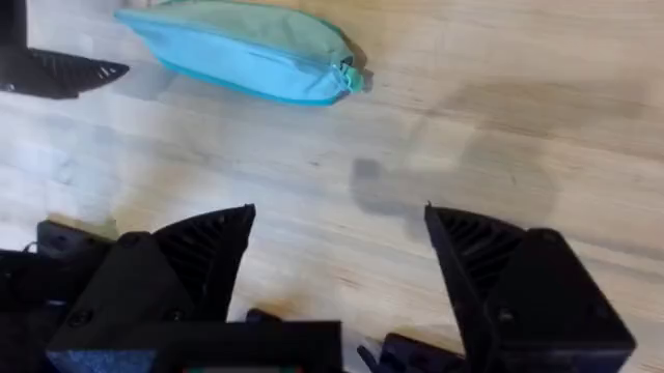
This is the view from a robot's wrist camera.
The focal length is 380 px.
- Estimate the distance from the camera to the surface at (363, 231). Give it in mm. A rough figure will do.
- Looks like 419 millimeters.
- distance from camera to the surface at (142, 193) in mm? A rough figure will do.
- Roughly 487 millimeters from the viewpoint.
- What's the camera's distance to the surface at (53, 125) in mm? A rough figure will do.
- Around 505 millimeters.
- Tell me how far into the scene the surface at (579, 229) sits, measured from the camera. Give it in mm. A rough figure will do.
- Roughly 361 millimeters from the viewpoint.
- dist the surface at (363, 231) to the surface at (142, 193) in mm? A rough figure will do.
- I'd say 289 millimeters.
